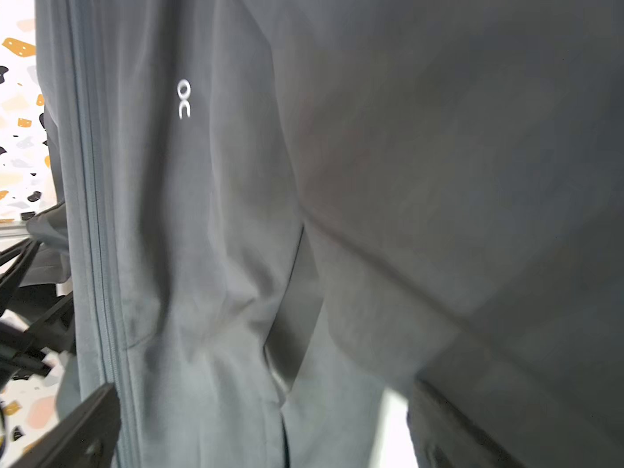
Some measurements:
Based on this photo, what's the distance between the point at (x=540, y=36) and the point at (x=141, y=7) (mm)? ~177 mm
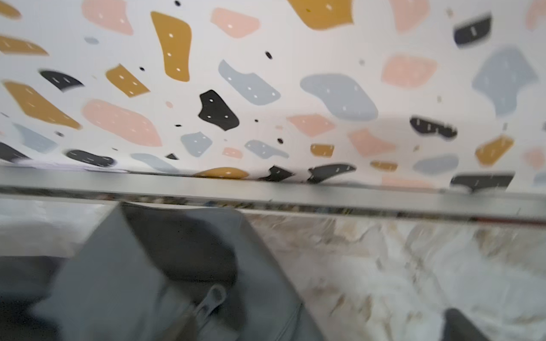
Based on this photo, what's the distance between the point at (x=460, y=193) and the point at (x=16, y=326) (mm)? ~371 mm
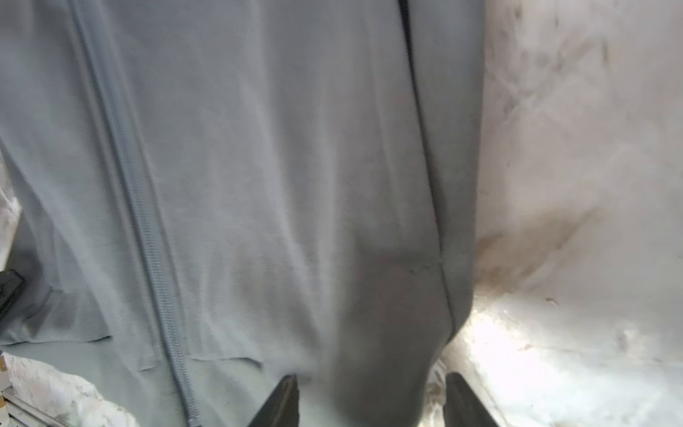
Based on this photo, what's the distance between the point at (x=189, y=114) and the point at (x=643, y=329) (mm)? ~195 mm
